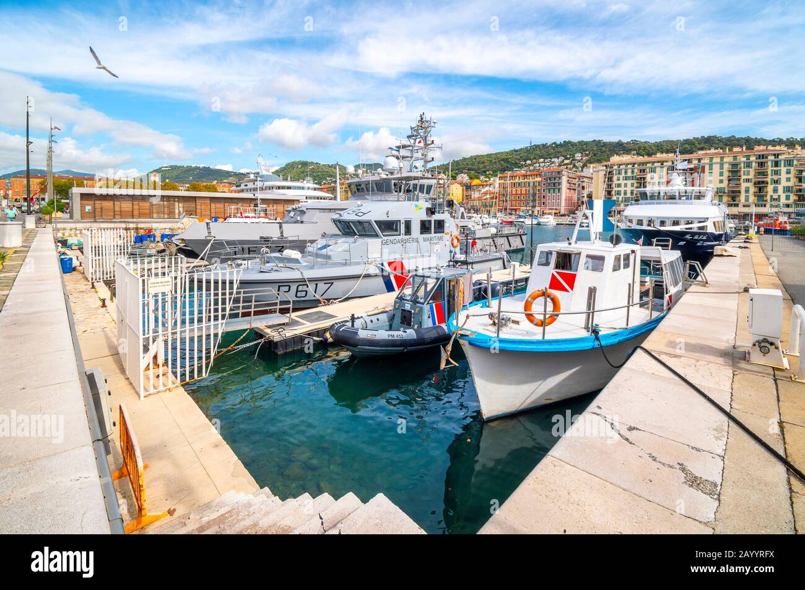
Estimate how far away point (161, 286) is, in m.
6.746
